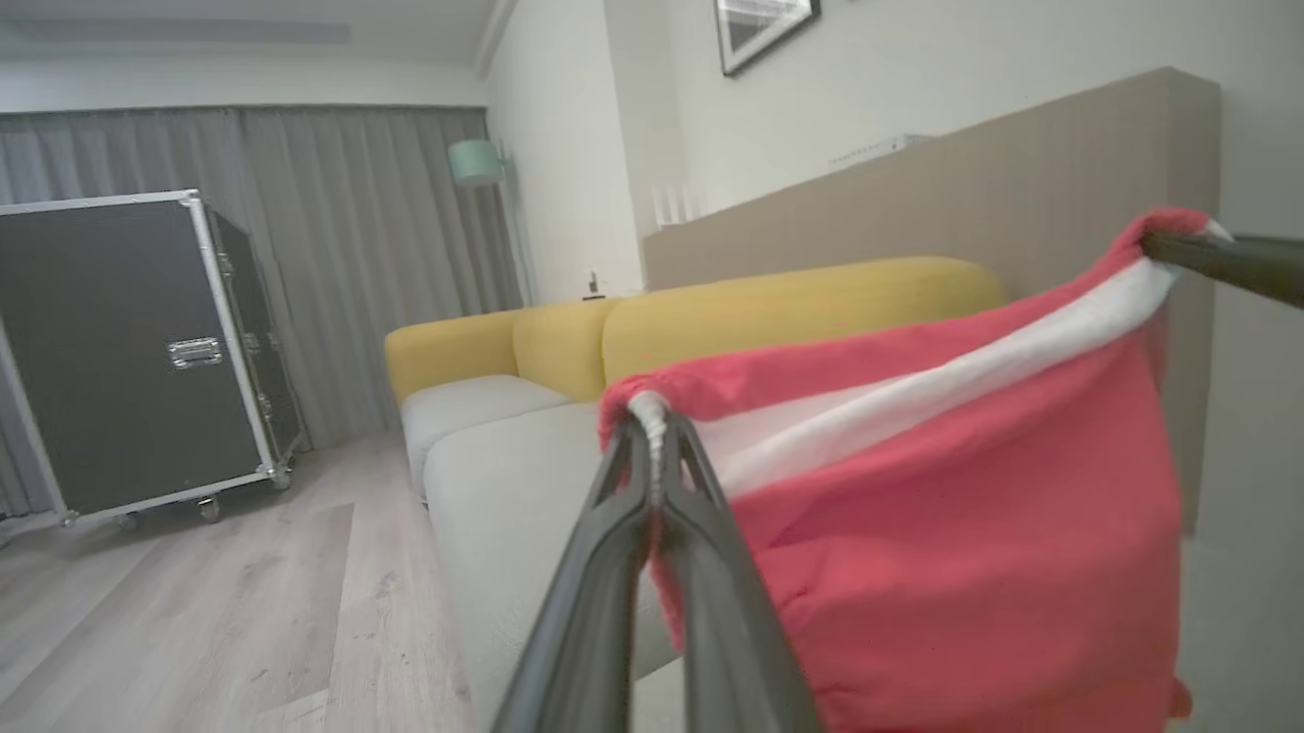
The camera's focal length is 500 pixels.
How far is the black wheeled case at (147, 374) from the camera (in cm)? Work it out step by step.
Actual size ≈ 116.5 cm
Edge pixels: (136, 194), (156, 506)
Apparent size = √((156 - 136)² + (506 - 194)²) = 313 px
Distance = focal length × actual size / apparent size = 500 × 116.5 / 313 = 186.1 cm
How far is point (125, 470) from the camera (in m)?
1.773
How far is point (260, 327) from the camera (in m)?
2.354
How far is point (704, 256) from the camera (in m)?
1.579
